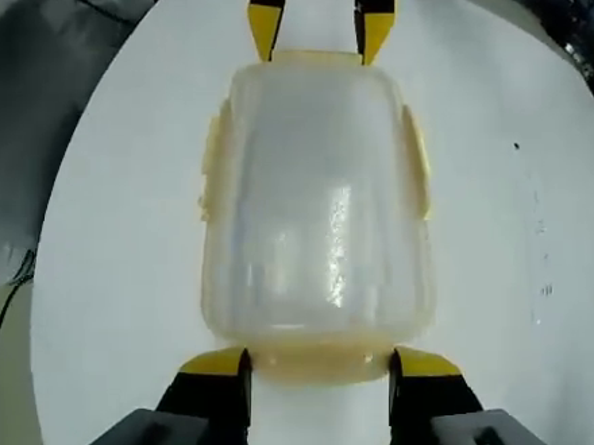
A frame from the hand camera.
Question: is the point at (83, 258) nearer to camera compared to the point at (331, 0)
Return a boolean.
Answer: true

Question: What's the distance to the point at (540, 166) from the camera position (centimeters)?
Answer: ~31.5 centimetres

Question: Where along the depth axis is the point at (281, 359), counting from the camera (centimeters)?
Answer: ~11.1 centimetres

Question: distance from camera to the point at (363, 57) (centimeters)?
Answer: ~16.4 centimetres

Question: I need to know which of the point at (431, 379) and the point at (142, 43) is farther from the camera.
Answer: the point at (142, 43)

